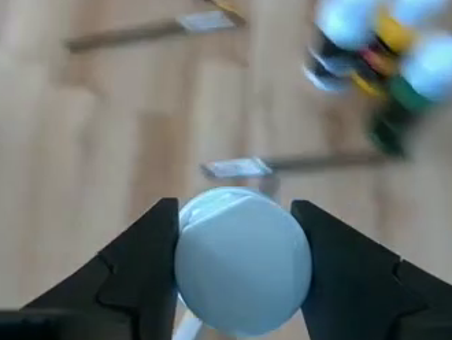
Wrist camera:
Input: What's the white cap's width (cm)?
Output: Approximately 2.7 centimetres
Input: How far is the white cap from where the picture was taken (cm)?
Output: Approximately 8.6 centimetres
